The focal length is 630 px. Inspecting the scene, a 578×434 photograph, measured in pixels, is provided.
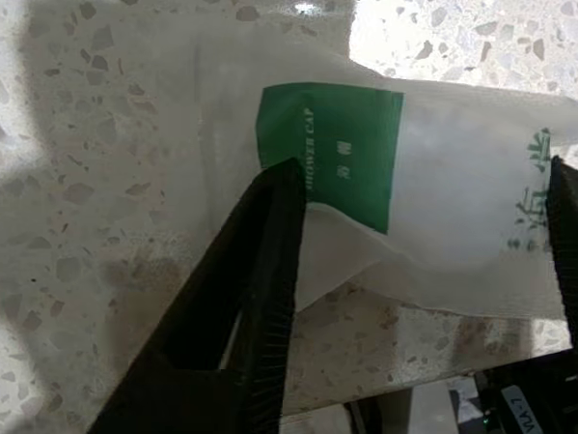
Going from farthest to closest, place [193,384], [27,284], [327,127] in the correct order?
1. [27,284]
2. [327,127]
3. [193,384]

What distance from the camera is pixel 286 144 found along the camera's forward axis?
5.10 inches

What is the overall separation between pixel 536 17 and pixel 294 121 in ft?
0.201

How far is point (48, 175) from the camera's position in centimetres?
14.4

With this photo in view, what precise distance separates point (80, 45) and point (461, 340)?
0.365 feet

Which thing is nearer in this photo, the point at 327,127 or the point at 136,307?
the point at 327,127

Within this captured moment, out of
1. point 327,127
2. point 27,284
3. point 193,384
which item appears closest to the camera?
point 193,384

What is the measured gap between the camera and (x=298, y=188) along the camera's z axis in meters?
0.126

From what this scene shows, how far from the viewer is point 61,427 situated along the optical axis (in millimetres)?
158

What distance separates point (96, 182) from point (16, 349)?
0.044 metres

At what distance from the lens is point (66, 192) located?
145 mm

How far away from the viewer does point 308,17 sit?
0.445 feet

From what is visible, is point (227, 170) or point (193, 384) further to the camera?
point (227, 170)

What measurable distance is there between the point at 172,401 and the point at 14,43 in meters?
0.092

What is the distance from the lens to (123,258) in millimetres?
148

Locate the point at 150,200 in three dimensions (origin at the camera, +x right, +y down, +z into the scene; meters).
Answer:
(-0.030, -0.004, 0.145)

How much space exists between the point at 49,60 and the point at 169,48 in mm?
25

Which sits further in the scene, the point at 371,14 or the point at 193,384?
the point at 371,14

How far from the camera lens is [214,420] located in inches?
3.05

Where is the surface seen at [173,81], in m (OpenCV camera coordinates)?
(-0.024, -0.029, 0.139)

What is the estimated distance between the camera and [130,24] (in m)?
0.136

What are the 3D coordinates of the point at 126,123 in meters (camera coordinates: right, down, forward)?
(-0.034, -0.020, 0.141)

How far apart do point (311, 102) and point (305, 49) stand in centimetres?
1.7
